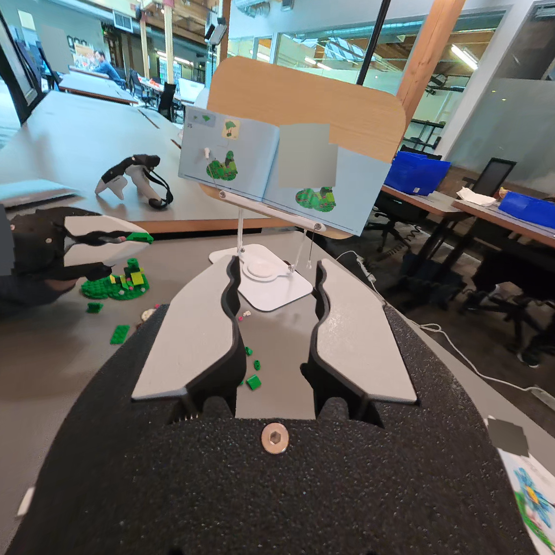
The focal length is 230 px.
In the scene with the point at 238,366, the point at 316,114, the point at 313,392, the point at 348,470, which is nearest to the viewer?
the point at 348,470

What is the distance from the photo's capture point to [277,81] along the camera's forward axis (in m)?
0.387

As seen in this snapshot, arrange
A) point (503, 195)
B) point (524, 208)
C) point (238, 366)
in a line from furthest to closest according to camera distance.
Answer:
point (503, 195), point (524, 208), point (238, 366)

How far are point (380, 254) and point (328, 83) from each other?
7.775 ft

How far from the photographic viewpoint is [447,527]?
0.127ft

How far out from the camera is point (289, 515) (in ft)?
0.130

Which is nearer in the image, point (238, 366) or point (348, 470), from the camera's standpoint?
point (348, 470)

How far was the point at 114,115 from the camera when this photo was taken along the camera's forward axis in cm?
153.1

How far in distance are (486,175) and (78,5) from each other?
288.56 inches

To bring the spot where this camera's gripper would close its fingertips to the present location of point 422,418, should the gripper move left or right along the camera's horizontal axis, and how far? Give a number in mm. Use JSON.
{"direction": "right", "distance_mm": 35}

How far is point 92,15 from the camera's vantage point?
4.517 metres

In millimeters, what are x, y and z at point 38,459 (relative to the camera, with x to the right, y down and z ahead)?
(-230, 176, 225)

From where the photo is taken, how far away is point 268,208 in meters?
0.425

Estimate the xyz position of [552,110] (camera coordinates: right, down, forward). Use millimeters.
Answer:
(2837, -1719, 2402)

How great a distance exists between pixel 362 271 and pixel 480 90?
2.794 meters

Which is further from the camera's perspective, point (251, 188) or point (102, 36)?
point (102, 36)

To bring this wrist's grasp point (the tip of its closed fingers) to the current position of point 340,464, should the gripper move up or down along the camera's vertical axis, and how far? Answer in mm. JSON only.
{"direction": "down", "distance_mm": 47}

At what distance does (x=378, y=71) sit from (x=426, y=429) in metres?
5.819

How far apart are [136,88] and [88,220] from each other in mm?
6626

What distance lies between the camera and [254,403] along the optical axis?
31.2cm

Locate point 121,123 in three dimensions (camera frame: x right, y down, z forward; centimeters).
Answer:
(-92.0, -90.4, 137.1)

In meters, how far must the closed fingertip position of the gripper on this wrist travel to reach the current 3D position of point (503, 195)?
2.003

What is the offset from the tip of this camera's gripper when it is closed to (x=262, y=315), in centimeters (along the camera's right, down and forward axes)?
(-3.0, 8.2, 30.0)

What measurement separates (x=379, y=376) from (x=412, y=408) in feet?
0.033

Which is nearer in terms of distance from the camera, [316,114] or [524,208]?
[316,114]

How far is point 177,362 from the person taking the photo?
2.71 inches

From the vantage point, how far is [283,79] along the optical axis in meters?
0.384
